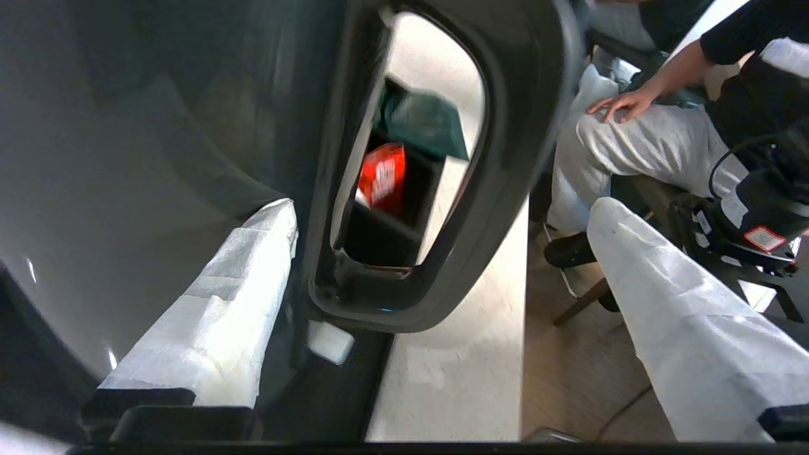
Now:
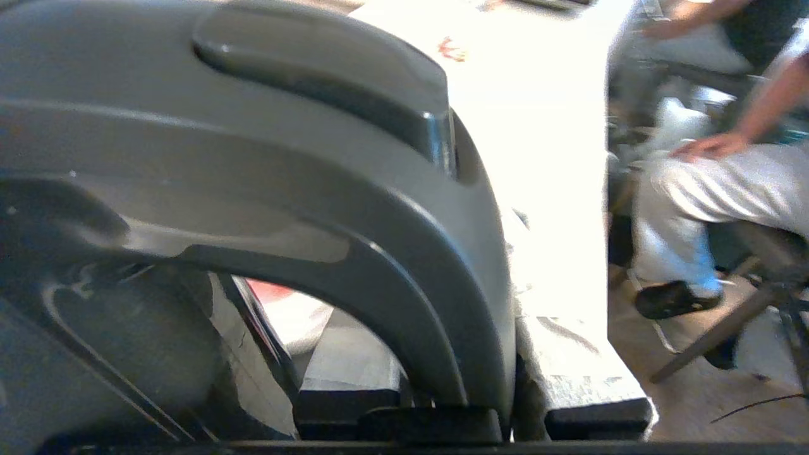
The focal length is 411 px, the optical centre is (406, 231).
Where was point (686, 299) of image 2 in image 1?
[588, 249]
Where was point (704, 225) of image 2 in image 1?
[609, 177]
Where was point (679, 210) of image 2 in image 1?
[593, 159]
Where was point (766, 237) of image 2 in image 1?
[660, 191]
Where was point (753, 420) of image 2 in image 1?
[630, 355]
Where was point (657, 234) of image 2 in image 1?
[570, 183]
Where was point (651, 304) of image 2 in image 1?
[559, 254]
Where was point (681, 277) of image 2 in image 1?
[587, 229]
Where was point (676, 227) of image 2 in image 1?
[587, 176]
